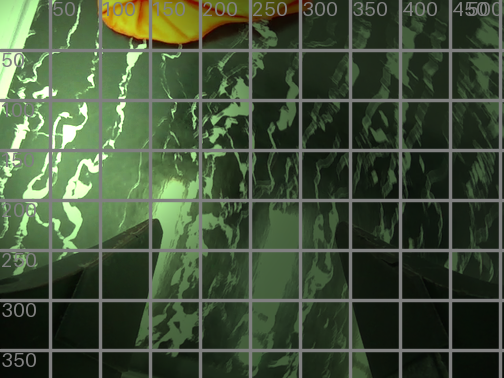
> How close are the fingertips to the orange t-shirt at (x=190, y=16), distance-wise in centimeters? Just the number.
27.0
